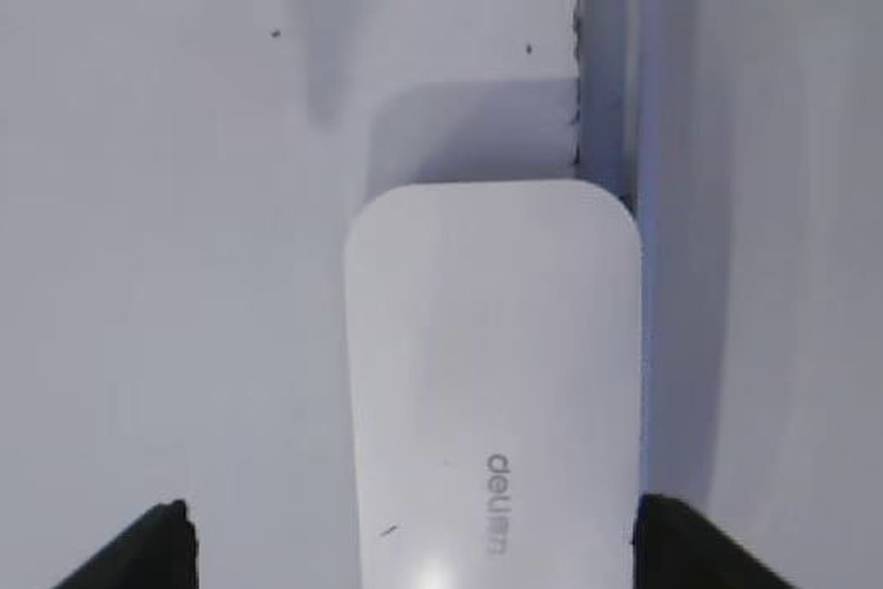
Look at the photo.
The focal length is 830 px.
How far away does the eraser at (489,462) sit from the point where this was shot?
approx. 18.1 cm
Determine the left-right offset of the eraser at (489,462) from the fingertips.
right: 1.8 cm
